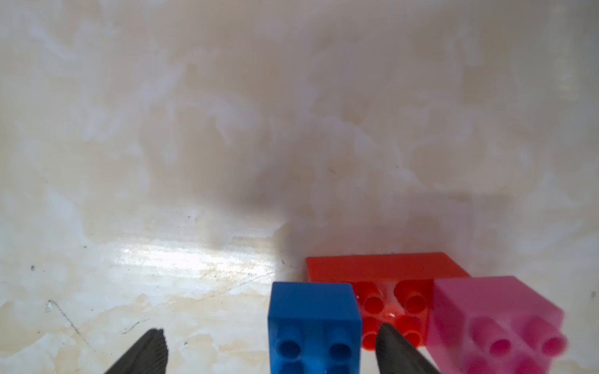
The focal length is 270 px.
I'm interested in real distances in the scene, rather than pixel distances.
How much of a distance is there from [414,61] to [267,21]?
0.060 metres

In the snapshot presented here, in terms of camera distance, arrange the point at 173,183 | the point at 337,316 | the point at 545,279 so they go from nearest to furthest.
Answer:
the point at 337,316 < the point at 173,183 < the point at 545,279

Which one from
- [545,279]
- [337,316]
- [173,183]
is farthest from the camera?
[545,279]

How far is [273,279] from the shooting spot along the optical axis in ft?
0.424

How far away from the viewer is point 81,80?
0.332ft

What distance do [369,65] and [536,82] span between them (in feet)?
0.220

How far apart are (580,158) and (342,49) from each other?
111 mm

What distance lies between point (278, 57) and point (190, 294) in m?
0.111

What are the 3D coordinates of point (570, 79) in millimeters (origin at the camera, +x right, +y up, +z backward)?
(106, 39, -119)

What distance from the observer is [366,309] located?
10.8cm

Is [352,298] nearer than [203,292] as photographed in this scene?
Yes

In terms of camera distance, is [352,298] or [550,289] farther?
[550,289]

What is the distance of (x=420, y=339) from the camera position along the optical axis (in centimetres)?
11.5

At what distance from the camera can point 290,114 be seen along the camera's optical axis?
11.2 cm

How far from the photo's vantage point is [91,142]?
10.7 centimetres

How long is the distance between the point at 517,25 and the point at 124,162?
0.166m

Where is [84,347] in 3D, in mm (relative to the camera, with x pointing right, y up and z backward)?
(-117, -81, -130)

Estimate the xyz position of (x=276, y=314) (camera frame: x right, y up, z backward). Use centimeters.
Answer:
(-0.8, -4.1, -9.0)

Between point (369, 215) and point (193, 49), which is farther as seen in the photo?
point (369, 215)

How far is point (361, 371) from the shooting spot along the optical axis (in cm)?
14.7

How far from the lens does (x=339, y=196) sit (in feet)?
0.401

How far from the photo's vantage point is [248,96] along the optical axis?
109mm

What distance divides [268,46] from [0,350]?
0.205 metres
